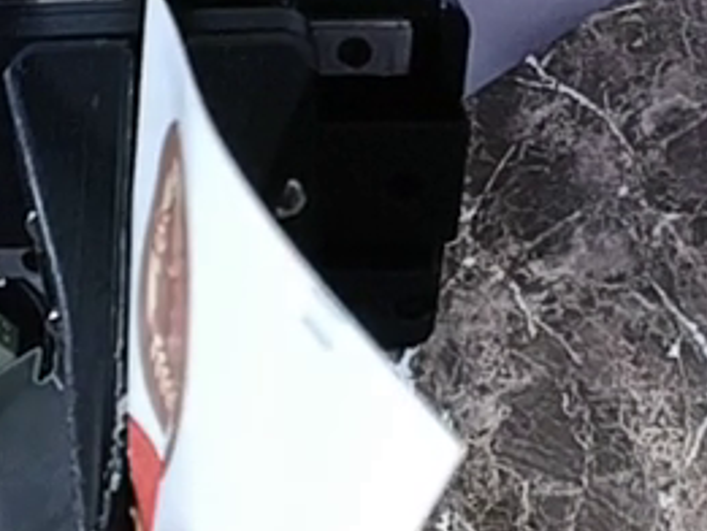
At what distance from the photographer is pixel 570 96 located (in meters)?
0.618

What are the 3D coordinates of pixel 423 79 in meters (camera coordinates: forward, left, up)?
(0.165, -0.013, 0.033)

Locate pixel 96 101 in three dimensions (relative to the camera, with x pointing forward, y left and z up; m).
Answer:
(0.129, 0.037, 0.024)

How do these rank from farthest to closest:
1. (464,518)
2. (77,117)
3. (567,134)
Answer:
(567,134) → (464,518) → (77,117)

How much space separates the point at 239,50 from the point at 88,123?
25 mm

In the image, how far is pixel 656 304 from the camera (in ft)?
1.532

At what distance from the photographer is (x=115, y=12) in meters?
0.143

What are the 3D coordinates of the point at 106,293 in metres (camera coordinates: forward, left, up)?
(0.113, 0.031, -0.004)

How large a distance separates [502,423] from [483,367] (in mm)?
44

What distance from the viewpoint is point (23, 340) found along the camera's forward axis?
82.0 cm

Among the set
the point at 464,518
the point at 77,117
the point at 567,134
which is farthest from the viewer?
the point at 567,134

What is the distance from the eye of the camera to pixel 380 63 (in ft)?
0.530

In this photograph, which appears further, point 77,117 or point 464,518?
point 464,518

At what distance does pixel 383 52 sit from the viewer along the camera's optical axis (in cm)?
16.1

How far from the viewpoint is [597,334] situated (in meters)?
0.480

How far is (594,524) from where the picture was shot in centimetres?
40.8

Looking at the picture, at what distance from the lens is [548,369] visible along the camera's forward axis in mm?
485

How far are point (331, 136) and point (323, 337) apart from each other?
10.6cm

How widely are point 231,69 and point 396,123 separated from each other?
0.046 meters

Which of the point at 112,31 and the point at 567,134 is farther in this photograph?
the point at 567,134

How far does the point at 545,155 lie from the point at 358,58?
17.73 inches

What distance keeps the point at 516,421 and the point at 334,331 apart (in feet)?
1.397

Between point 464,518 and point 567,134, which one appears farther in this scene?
point 567,134
